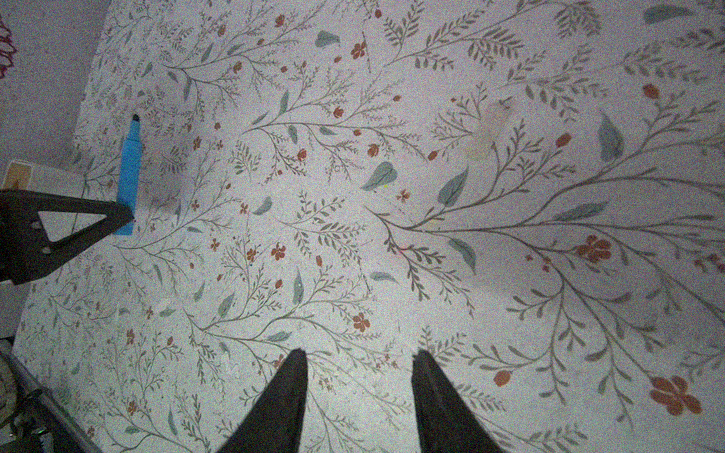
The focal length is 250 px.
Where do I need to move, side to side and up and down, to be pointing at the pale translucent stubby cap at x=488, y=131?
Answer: Jog 97 millimetres to the right and 58 millimetres up.
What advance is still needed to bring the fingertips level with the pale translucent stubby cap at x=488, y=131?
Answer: 131 millimetres ahead.
